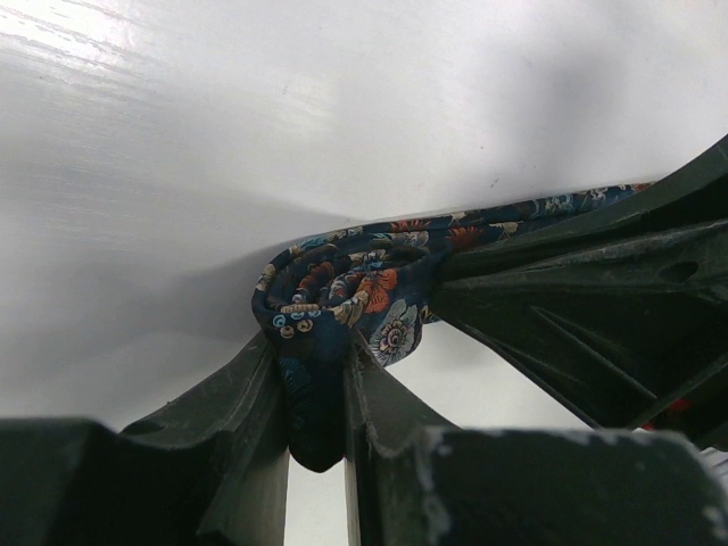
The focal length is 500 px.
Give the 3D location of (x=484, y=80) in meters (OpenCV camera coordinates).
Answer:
(0.047, -0.076, 0.199)

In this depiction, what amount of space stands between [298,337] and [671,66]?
28.0 centimetres

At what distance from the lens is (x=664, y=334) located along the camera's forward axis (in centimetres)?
16.3

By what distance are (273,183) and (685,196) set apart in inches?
5.30

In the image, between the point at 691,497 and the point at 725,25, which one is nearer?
the point at 691,497

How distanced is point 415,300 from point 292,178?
0.194 feet

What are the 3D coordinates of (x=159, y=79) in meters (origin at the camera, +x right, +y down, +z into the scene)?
(-0.054, -0.051, 0.127)

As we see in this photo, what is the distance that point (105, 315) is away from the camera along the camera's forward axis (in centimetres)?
13.6

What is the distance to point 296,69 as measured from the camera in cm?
15.0

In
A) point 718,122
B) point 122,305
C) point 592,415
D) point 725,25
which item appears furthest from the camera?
point 718,122

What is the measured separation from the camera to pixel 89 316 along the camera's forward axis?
134 mm

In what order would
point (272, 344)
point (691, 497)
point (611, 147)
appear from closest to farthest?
point (691, 497), point (272, 344), point (611, 147)

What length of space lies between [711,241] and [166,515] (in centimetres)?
15.7

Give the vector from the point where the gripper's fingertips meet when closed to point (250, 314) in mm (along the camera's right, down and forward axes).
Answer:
(-24, -4, 17)

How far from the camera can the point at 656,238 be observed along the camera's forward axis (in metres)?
0.16

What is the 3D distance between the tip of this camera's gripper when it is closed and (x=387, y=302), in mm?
24

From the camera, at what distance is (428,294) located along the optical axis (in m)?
0.18

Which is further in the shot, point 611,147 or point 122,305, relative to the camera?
point 611,147

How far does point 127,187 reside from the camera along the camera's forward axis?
0.13 metres

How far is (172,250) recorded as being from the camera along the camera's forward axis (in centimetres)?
14.3

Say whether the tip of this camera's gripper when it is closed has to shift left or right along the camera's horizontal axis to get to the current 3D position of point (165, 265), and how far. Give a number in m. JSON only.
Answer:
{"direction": "left", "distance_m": 0.045}

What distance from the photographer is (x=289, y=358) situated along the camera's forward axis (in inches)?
4.42

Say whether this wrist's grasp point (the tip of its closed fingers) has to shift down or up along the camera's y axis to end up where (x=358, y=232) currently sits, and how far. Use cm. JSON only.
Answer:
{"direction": "up", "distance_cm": 3.3}

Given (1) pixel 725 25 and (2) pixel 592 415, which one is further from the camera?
(1) pixel 725 25

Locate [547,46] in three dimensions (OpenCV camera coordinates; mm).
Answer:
(78, -97, 215)

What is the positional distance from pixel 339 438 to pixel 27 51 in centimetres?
11.7

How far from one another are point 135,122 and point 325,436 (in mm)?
95
